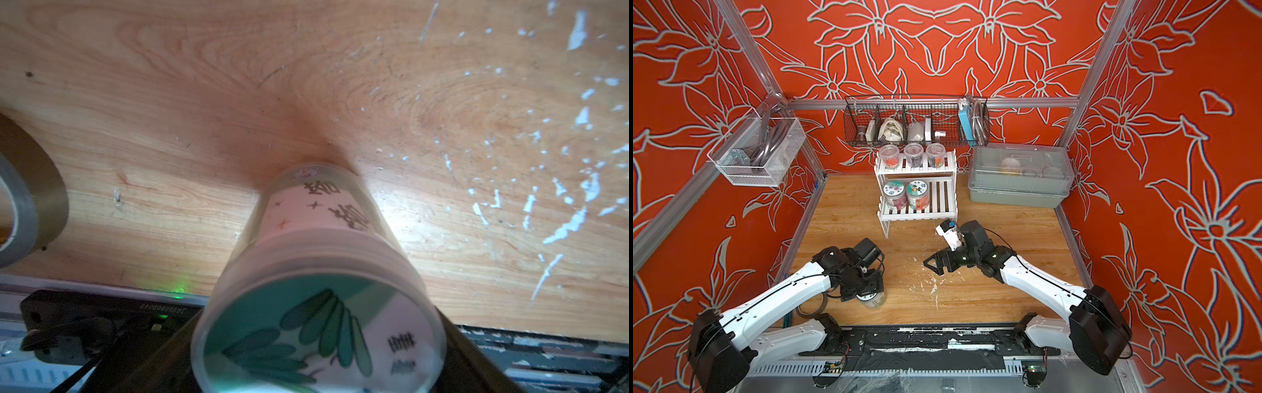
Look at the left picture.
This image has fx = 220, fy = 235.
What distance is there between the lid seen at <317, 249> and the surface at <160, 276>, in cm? Best guess: 17.6cm.
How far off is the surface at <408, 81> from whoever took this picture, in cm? Approximately 13.5cm.
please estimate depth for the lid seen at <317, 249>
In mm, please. That's 56mm.
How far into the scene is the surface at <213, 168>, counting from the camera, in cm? It's 14.5cm away.
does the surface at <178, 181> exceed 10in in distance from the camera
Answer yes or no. No.
